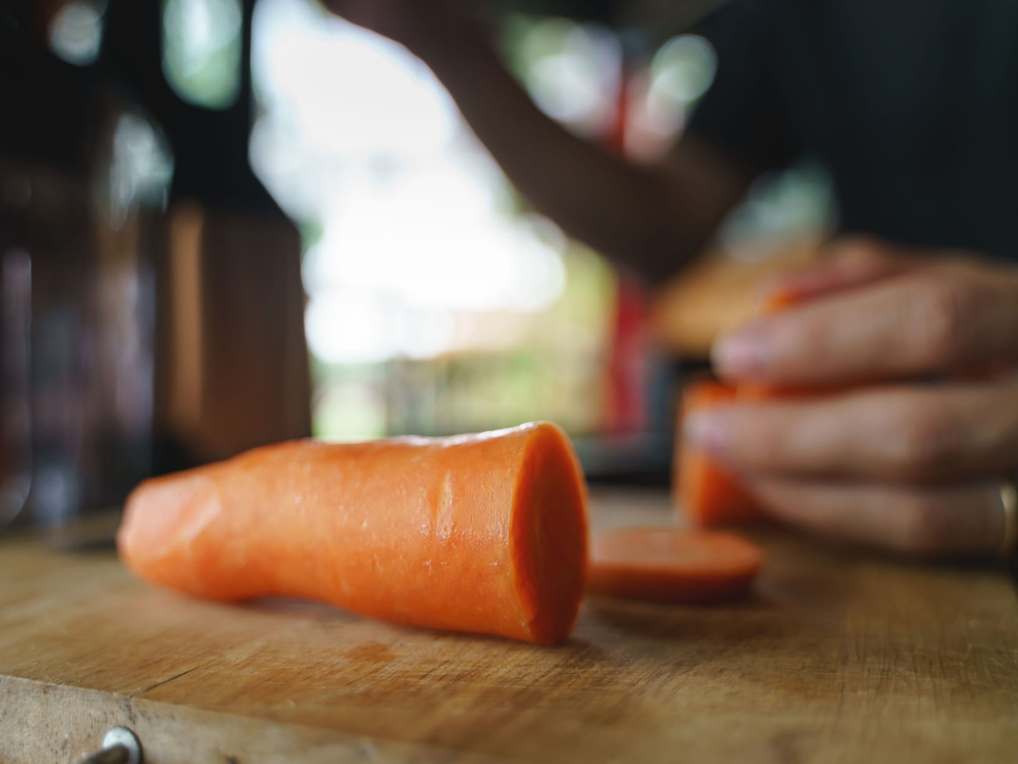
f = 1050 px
Question: In terms of distance from the camera, by what margin does the spot at pixel (968,421) exceed the carrot at (381,531)? [centimeters] Roughly is fine.
Answer: Approximately 6 centimetres

Question: How far apart are the carrot cut end at (548,537) and the carrot at (381,531) in real space, point to point? [centimeters] Roughly is fine.
Answer: Approximately 4 centimetres

Question: Is it the case that the carrot cut end at (548,537) lies farther from the camera than the spot at pixel (989,405)?
Answer: No

Question: When you look at this picture and think about how far things are from the camera, which would you say is nearer, the spot at pixel (268,482) or the spot at pixel (19,183)?
Answer: The spot at pixel (268,482)

Question: Straight-line distance, the spot at pixel (968,421) to the spot at pixel (268,482)? [centimeters] Roughly is fine.
Answer: Approximately 20 centimetres

